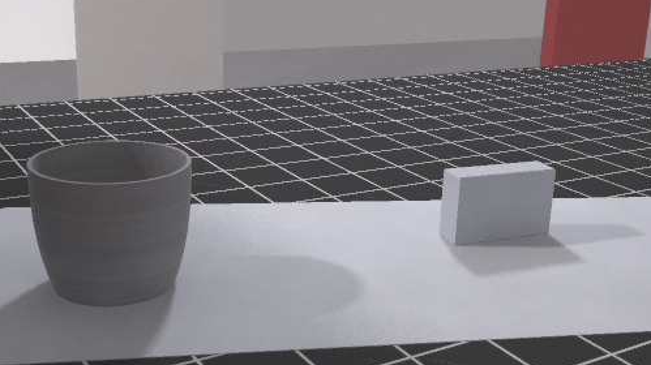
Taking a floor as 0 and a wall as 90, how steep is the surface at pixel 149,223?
86 degrees

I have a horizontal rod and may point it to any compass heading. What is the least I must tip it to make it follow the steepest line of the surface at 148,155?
89 degrees

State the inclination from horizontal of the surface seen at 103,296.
73 degrees

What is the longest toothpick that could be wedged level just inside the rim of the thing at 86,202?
3 inches

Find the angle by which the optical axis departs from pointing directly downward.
72 degrees

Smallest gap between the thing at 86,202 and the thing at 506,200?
7 inches

